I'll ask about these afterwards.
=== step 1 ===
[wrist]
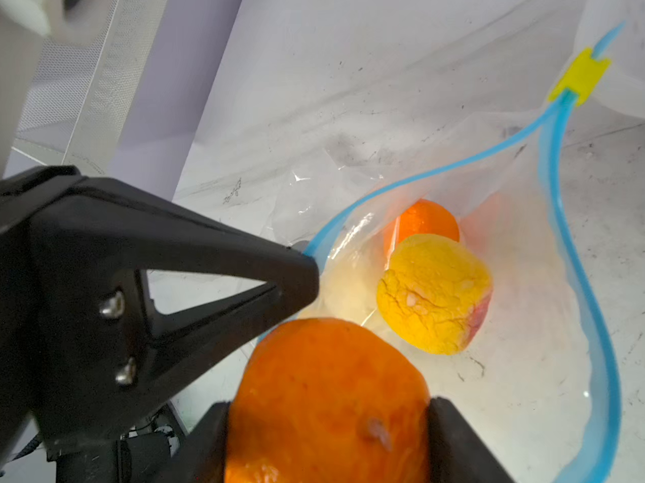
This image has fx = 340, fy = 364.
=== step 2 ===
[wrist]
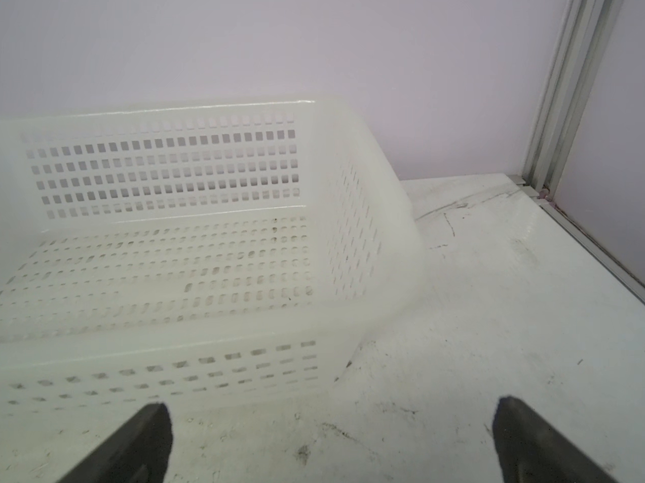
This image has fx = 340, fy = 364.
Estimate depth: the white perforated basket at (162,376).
150 millimeters
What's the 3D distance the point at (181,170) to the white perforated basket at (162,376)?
226 millimeters
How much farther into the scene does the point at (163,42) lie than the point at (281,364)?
170 millimeters
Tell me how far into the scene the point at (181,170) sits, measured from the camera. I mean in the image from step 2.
329 millimeters
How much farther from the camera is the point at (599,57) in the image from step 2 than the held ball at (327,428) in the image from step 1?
257 millimeters
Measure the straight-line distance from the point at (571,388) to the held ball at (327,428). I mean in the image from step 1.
219 millimeters
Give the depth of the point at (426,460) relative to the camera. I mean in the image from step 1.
88 millimeters
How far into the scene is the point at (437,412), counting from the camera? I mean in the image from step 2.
201 millimeters
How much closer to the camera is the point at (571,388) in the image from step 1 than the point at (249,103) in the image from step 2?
91 millimeters
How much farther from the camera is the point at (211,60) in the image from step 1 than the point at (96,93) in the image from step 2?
263 millimeters
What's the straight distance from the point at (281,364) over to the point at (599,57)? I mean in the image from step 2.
420 millimeters
